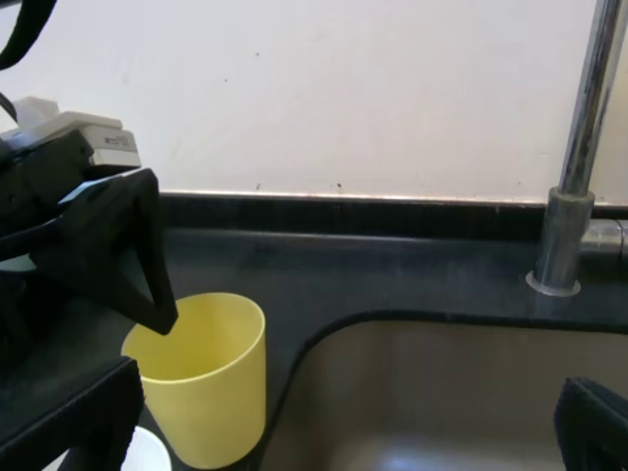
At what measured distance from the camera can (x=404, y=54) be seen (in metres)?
0.439

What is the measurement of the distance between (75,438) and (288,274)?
37.8 cm

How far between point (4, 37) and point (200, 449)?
0.521 m

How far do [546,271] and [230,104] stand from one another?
0.380 meters

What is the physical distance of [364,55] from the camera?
44.8cm

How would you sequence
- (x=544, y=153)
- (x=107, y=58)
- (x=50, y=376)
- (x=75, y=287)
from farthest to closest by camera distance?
(x=107, y=58), (x=544, y=153), (x=50, y=376), (x=75, y=287)

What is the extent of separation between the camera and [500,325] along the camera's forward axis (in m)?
0.369

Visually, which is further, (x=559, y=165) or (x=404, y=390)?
(x=559, y=165)

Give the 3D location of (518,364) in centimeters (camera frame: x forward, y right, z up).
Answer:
(37.9, 18.9, -11.9)

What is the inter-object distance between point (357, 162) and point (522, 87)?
0.631 feet

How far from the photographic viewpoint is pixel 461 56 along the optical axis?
0.430 meters

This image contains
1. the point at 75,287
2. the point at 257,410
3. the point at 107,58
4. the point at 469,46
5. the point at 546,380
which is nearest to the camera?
the point at 75,287

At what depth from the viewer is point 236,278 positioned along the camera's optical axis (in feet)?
1.489

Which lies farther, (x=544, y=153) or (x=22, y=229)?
(x=544, y=153)

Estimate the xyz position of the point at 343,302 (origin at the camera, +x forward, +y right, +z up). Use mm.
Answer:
(402, 29, -63)

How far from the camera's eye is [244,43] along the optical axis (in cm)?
46.7

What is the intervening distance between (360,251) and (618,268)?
277mm

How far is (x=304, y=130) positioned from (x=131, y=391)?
1.407 ft

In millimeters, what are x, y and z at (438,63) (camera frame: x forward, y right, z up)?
(436, 130, 179)

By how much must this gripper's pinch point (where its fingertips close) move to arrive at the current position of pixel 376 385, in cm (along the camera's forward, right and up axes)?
(30.2, 5.1, -11.1)

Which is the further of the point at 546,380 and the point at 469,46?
the point at 469,46

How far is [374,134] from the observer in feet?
1.576

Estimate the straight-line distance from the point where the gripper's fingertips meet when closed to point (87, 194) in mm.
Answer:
145

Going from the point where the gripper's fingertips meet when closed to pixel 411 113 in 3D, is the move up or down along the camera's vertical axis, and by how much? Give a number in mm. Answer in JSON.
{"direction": "up", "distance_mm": 166}

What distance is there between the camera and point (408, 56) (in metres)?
0.440

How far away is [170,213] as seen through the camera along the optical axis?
55.8cm

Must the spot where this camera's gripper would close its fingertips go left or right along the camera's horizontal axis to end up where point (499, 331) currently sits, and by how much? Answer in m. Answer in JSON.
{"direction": "right", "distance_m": 0.159}
